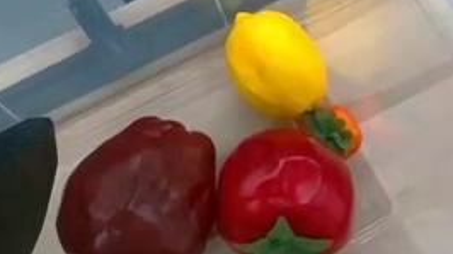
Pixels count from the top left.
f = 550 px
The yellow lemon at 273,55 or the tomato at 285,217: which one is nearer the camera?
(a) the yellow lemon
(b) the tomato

(b) the tomato

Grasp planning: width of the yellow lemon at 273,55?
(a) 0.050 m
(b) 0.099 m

(a) 0.050 m

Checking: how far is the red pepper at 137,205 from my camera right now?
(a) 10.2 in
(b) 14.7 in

(a) 10.2 in

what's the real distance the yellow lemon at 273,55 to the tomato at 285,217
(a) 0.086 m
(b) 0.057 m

(a) 0.086 m

